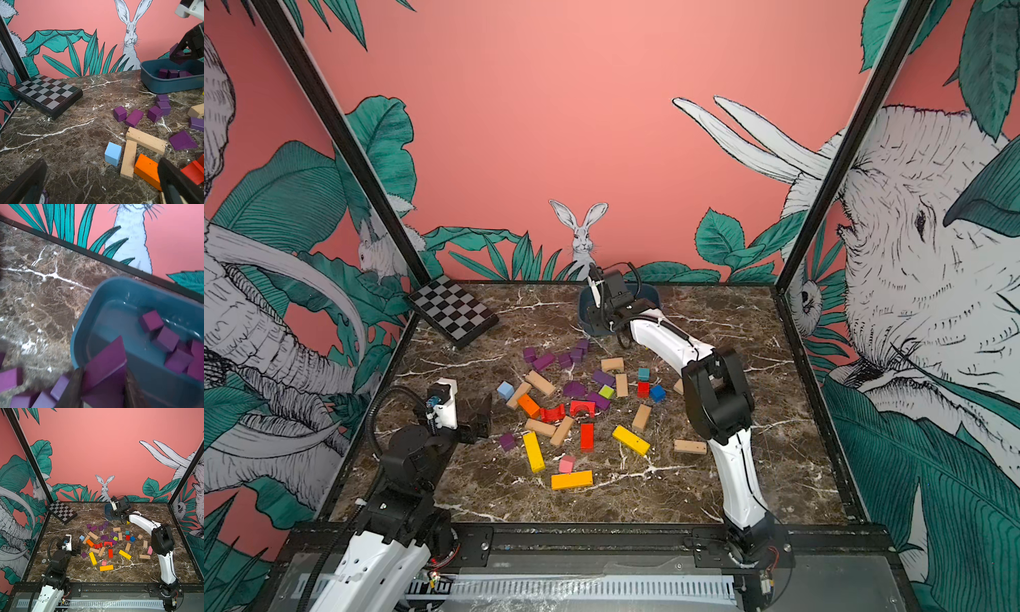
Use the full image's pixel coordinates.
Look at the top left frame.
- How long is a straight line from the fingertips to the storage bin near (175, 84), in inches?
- ~15.9 inches
